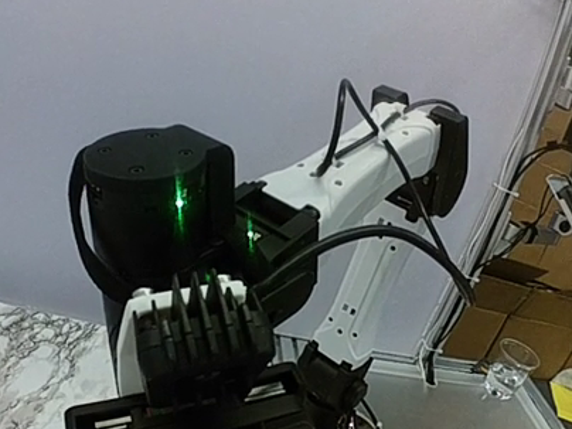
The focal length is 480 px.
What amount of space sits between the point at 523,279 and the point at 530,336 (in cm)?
39.0

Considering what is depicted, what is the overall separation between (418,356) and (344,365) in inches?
14.92

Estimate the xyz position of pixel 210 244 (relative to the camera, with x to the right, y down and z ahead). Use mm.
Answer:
(-37, 14, 232)

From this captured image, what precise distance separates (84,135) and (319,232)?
486mm

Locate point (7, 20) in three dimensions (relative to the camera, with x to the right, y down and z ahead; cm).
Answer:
(-39.6, -29.1, 57.6)

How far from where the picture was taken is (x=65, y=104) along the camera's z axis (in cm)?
63.0

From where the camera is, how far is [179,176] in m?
0.199

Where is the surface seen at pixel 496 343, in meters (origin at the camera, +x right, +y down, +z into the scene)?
(1.116, 0.657, 2.292)

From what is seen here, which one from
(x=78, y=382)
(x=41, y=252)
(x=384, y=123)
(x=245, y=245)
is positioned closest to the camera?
(x=245, y=245)

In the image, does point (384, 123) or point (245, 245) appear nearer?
point (245, 245)

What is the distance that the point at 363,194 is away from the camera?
1.142 feet

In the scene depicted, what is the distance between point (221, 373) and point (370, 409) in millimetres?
610

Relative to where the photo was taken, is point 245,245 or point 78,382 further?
point 78,382

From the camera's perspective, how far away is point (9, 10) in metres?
0.571

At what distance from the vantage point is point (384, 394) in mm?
724

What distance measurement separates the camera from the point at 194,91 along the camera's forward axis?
0.643 metres

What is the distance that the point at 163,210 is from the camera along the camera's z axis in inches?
7.83

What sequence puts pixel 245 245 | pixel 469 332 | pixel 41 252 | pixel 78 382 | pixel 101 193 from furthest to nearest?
pixel 469 332 > pixel 41 252 > pixel 78 382 > pixel 245 245 > pixel 101 193

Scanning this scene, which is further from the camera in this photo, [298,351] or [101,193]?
[298,351]

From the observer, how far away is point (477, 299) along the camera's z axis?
2.179m

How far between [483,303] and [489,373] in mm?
1479

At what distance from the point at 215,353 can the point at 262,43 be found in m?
0.571

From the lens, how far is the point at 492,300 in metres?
2.193
